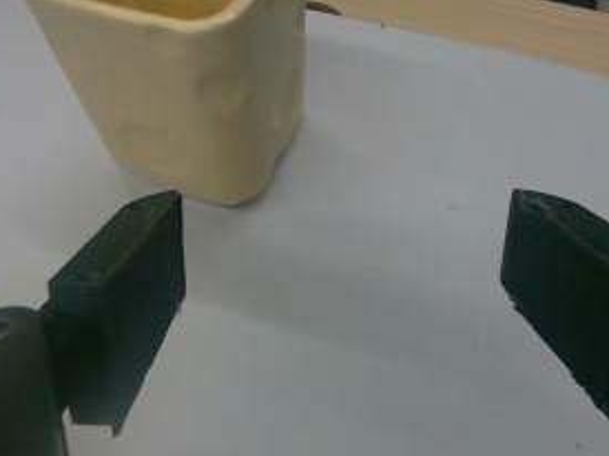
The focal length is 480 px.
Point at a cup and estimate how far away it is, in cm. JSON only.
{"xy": [184, 47], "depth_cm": 14.4}
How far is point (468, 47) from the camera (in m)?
0.295
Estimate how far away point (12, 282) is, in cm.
21.4
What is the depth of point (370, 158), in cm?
25.0
